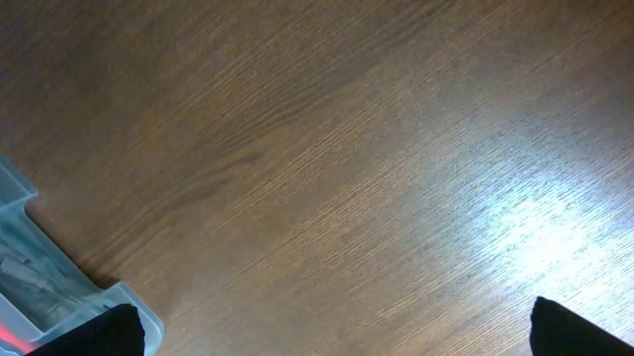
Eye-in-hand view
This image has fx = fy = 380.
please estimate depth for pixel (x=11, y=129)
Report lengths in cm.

32.1 centimetres

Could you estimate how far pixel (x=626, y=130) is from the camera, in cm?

31.0 centimetres

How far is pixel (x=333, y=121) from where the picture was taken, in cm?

31.4 centimetres

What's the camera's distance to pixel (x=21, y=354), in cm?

24.6 centimetres

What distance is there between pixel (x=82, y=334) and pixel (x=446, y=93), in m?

0.296 metres

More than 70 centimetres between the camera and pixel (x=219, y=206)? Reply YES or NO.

NO

